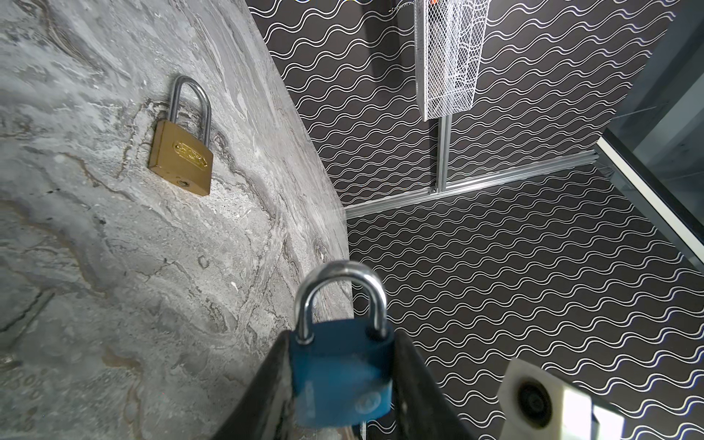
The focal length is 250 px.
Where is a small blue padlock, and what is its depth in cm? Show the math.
Pixel: (341, 353)
Opposite edges: (289, 346), (393, 341)
Size in the image = √((393 − 289)² + (346 − 341)²) = 104 px
Actual size ≈ 3.5 cm
Depth = focal length × actual size / size in the image = 250 × 3.5 / 104 = 8.4 cm
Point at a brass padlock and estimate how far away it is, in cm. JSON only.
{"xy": [182, 156], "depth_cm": 22.0}
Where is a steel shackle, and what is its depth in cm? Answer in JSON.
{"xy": [343, 269], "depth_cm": 7.8}
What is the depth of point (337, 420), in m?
0.088
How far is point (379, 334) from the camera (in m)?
0.085
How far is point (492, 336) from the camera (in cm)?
69.7
